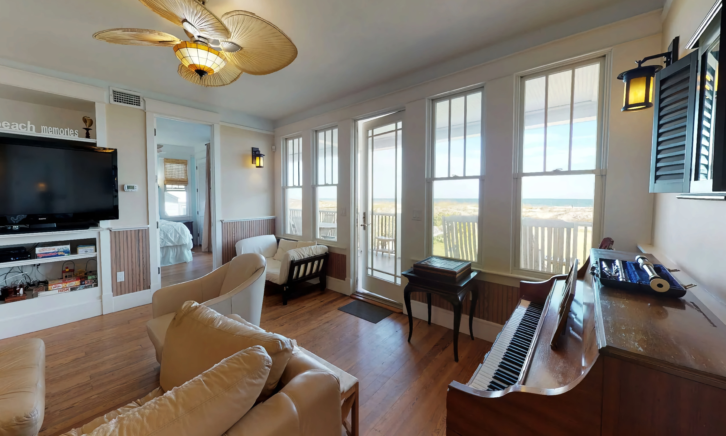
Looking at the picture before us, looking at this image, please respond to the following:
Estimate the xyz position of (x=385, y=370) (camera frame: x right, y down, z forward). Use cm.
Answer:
(18, 122, 215)

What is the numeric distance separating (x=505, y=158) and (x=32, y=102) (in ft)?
16.8

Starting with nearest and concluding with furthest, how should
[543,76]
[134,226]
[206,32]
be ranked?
1. [206,32]
2. [543,76]
3. [134,226]

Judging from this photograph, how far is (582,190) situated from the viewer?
2123mm

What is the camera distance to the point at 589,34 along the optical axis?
2008 mm

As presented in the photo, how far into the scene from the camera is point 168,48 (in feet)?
7.99

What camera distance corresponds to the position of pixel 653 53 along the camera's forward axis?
1.83 meters

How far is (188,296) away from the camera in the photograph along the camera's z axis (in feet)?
7.35

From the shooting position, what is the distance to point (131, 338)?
104 inches

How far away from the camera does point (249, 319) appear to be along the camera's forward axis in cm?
224

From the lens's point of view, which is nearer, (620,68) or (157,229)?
(620,68)

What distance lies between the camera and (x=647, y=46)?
1.83 metres

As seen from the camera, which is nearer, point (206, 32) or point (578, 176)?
point (206, 32)

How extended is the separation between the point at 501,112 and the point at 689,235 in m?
1.54

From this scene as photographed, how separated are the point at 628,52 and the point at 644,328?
214 cm

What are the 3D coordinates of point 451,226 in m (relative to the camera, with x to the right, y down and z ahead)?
(0.92, 0.09, 2.81)

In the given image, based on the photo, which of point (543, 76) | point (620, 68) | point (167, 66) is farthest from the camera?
point (167, 66)

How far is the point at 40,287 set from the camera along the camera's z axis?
9.66 feet

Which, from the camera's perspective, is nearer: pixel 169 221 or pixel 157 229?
pixel 157 229

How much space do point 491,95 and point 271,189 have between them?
377 centimetres

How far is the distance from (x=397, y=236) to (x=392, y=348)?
1329mm

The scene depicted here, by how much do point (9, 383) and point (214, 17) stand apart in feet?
6.78

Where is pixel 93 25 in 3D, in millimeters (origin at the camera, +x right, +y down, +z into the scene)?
(-2105, -1506, 2109)
